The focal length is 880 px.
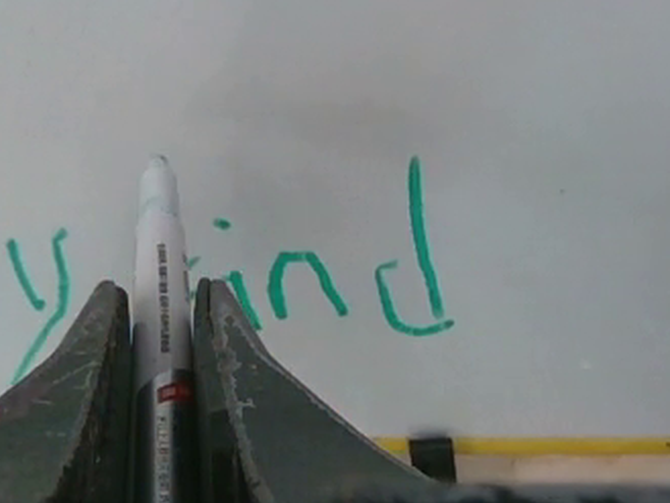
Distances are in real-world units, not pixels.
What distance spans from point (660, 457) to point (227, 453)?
252mm

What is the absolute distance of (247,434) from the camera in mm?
86

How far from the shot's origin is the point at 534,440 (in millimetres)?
279

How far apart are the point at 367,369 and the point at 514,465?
64 mm

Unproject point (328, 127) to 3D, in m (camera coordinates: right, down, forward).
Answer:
(-0.002, -0.032, 0.225)

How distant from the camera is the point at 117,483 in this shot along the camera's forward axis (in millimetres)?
93

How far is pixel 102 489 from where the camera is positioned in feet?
0.274

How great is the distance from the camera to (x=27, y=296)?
0.261 meters

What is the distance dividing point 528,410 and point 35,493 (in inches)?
8.76

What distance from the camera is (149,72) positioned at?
0.717 feet

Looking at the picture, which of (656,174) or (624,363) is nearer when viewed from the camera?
(656,174)

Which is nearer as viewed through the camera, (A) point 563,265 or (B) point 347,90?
(B) point 347,90

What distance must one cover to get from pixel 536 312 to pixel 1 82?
158mm

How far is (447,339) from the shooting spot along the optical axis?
0.855 feet

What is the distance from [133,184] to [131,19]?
0.158ft

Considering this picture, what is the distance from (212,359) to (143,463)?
0.048 ft

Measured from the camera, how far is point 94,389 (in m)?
0.095

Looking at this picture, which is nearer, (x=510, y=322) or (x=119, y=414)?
(x=119, y=414)

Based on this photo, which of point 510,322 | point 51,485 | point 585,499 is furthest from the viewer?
point 510,322

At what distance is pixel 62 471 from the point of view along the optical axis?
2.85 inches

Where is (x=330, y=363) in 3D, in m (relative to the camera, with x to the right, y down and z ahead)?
(-0.002, 0.033, 0.269)

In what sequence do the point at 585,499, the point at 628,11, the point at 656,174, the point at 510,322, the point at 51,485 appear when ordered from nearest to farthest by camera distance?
the point at 585,499 → the point at 51,485 → the point at 628,11 → the point at 656,174 → the point at 510,322

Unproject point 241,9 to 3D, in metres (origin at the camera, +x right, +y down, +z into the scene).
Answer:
(-0.023, -0.058, 0.208)
